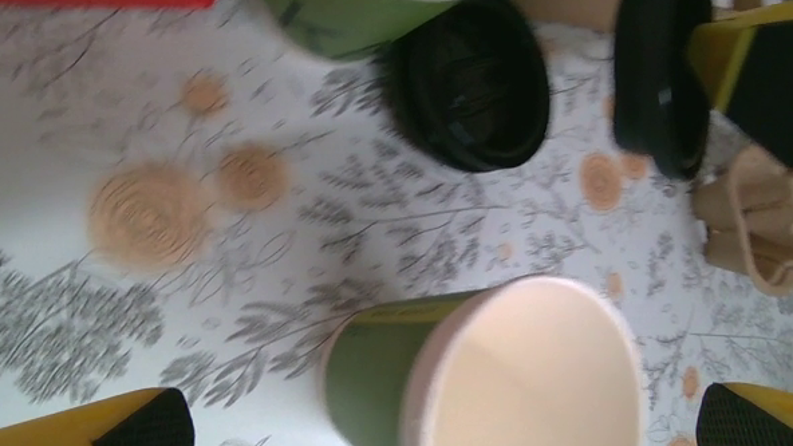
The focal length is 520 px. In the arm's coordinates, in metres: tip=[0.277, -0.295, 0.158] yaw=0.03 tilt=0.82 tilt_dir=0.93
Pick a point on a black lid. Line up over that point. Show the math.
Black lid: pixel (469, 74)
Going straight down, the gripper lands at: (246, 353)
Offset right in the image: about 0.098 m
Offset up in the image: about 0.134 m
Image right, in the arm's axes = (cos(yaw), sin(yaw)) = (cos(0.03), sin(0.03)) = (1.000, 0.030)
Image up, in the arm's axes = (-sin(yaw), cos(yaw)) = (-0.030, 1.000)
Move = offset right * image right + offset up * image up = 0.098 * (1.000, 0.030) + 0.134 * (-0.030, 1.000) = (0.094, 0.137) m
Goal = tip + move = (0.277, -0.295) + (0.094, 0.137) = (0.371, -0.158) m
Length of the move = sqrt(0.094^2 + 0.137^2) = 0.166 m
Lined up to begin with (within 0.02 m)? 0.166 >= 0.02, so no
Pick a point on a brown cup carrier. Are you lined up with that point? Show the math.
Brown cup carrier: pixel (764, 210)
Going straight down, the gripper lands at: (246, 353)
Offset right in the image: about 0.388 m
Offset up in the image: about 0.087 m
Image right, in the arm's axes = (cos(yaw), sin(yaw)) = (cos(0.03), sin(0.03)) = (1.000, 0.030)
Image up, in the arm's axes = (-sin(yaw), cos(yaw)) = (-0.030, 1.000)
Move = offset right * image right + offset up * image up = 0.388 * (1.000, 0.030) + 0.087 * (-0.030, 1.000) = (0.385, 0.099) m
Goal = tip + move = (0.277, -0.295) + (0.385, 0.099) = (0.662, -0.196) m
Length of the move = sqrt(0.385^2 + 0.099^2) = 0.398 m
Lined up (within 0.02 m)? 0.398 >= 0.02, so no
